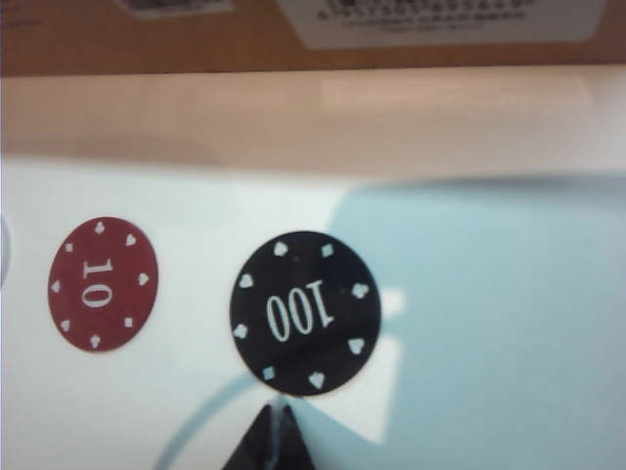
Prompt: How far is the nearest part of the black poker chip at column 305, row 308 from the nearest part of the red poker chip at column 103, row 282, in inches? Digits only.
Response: 0.9

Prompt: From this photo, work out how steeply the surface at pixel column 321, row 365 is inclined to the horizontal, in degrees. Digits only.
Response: 1

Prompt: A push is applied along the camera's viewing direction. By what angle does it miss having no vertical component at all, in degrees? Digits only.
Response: 68

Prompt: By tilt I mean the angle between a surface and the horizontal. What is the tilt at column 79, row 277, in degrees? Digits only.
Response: 1

